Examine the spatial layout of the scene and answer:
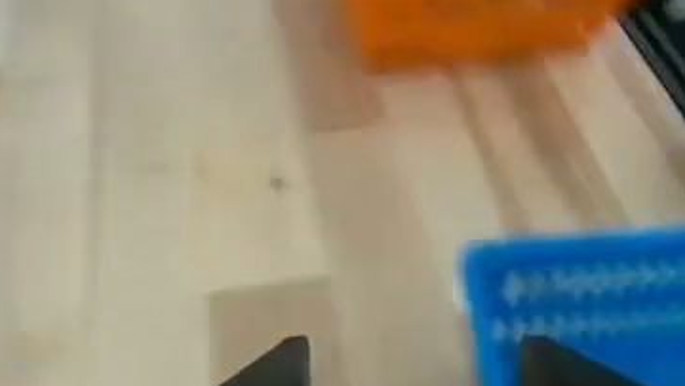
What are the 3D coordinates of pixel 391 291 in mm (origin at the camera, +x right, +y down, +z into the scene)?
(19, 38, 234)

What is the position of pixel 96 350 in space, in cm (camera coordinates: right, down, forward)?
(-8.8, 5.6, 21.7)

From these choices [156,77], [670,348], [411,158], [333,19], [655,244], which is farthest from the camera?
[333,19]

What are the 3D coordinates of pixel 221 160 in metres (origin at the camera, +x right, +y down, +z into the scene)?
(-0.053, -0.014, 0.274)

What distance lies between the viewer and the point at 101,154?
0.275 m

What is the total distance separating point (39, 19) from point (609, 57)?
297mm

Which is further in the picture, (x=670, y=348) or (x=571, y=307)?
(x=670, y=348)

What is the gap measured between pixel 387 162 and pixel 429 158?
0.019 m

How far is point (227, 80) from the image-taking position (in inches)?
12.10

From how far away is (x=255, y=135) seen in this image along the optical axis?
285 millimetres

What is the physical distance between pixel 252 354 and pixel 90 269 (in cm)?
7.4

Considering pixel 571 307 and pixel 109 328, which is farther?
pixel 109 328

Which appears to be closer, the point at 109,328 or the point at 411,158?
the point at 109,328

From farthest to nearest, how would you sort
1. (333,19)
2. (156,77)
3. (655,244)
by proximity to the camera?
(333,19)
(156,77)
(655,244)

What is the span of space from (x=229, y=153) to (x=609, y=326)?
0.563 ft

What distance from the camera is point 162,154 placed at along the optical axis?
27.6 cm

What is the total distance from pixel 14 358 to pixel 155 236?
6.6 cm

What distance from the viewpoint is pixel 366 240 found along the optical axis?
0.817ft

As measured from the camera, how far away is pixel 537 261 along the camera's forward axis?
0.588ft

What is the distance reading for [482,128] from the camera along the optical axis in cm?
29.0

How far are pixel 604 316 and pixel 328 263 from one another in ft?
0.339

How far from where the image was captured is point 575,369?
0.086 metres

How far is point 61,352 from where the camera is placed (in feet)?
0.711
